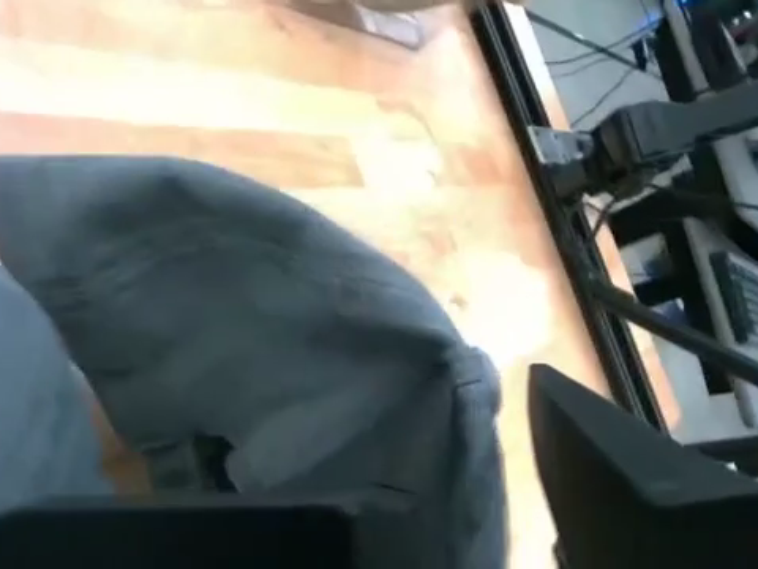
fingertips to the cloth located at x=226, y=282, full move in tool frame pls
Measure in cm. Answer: left: 6.9 cm, up: 0.8 cm and forward: 3.9 cm
